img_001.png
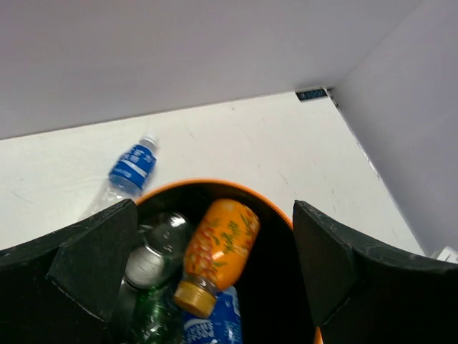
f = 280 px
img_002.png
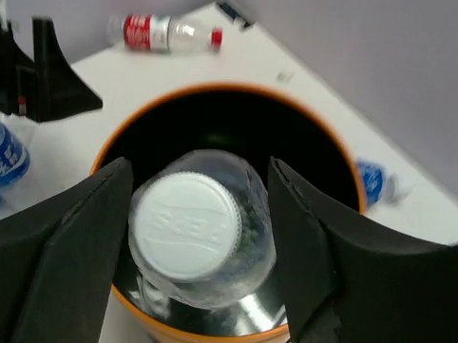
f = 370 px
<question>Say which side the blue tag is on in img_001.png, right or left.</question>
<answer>Left.</answer>
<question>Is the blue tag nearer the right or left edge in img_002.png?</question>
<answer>Left.</answer>
